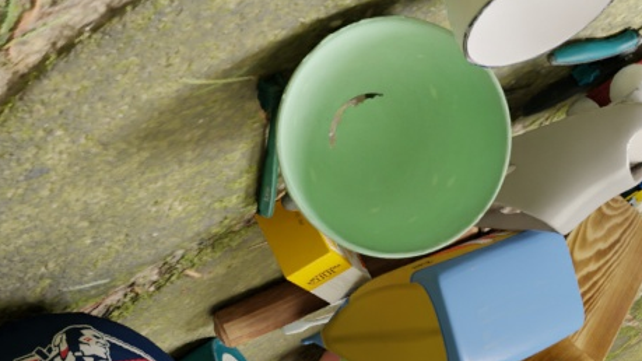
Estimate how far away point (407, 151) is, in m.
0.958
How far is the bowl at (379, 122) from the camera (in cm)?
83.1
